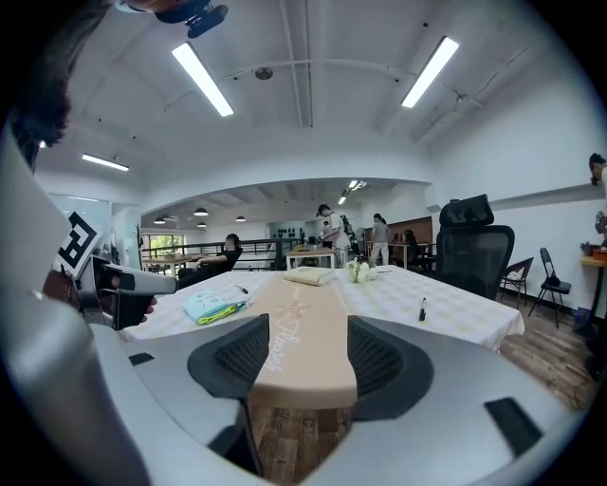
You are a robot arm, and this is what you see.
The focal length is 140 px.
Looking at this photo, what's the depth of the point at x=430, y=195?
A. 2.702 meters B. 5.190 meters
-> A
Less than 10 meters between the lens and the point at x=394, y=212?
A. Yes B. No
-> A
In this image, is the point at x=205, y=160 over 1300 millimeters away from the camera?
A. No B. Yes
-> B
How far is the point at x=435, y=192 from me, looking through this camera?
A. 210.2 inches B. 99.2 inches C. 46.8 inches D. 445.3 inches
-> B
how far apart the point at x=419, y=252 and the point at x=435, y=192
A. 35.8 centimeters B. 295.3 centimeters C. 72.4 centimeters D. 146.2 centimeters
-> D
